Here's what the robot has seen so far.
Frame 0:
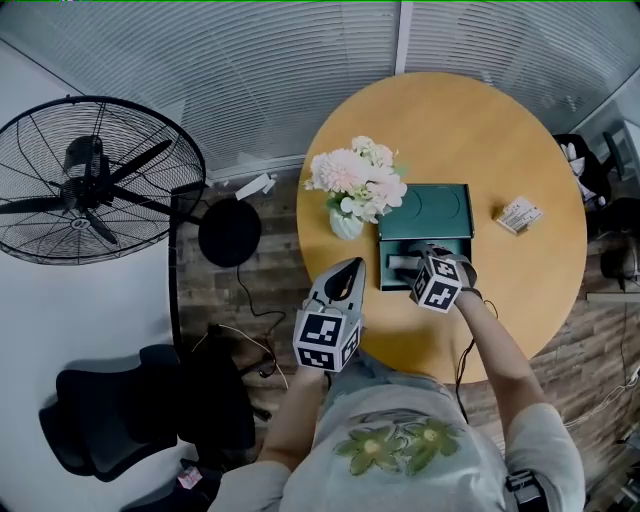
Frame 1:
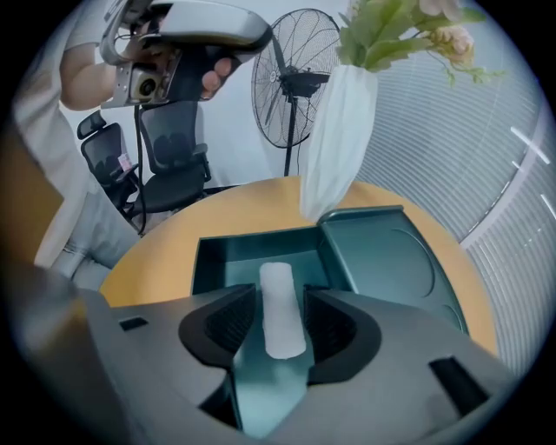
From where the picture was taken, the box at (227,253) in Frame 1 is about 143mm away.
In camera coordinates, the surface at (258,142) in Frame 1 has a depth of 1178mm.
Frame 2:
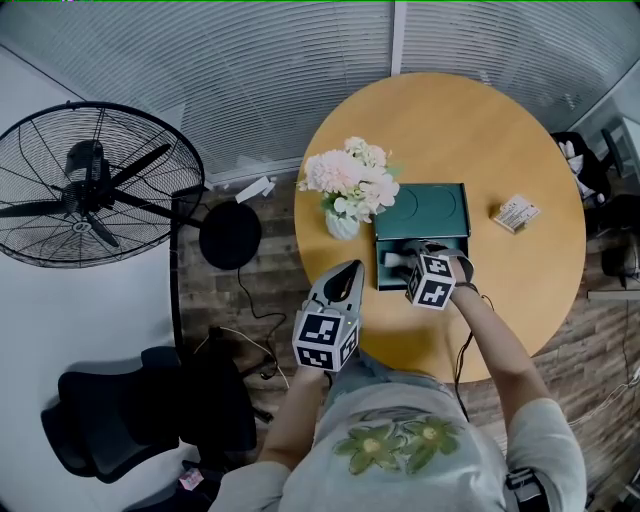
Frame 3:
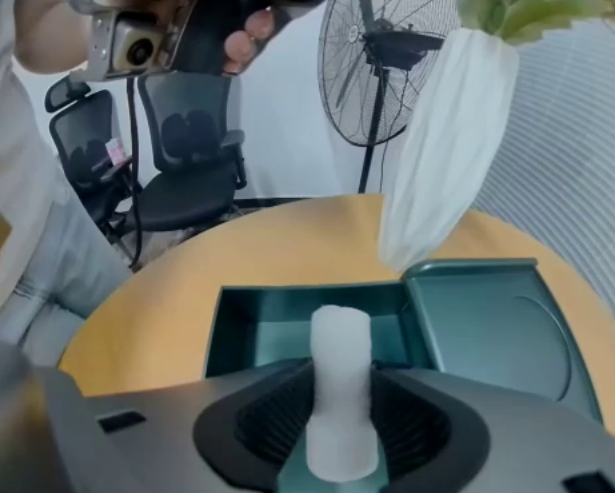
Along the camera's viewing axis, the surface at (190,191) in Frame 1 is 762mm out.
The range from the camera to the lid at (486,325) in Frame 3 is 93mm.
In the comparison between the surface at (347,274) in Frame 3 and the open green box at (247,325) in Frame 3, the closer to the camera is the open green box at (247,325) in Frame 3.
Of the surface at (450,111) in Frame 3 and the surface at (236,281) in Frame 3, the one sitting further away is the surface at (236,281) in Frame 3.
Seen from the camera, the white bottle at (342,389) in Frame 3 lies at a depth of 94mm.
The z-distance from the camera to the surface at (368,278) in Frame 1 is 93mm.
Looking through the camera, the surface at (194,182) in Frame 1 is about 821mm away.
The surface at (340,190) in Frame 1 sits 159mm from the camera.
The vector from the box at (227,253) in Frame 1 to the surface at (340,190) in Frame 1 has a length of 160mm.
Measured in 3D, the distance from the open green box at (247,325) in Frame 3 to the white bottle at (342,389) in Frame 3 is 98mm.
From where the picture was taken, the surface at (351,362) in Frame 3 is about 100mm away.
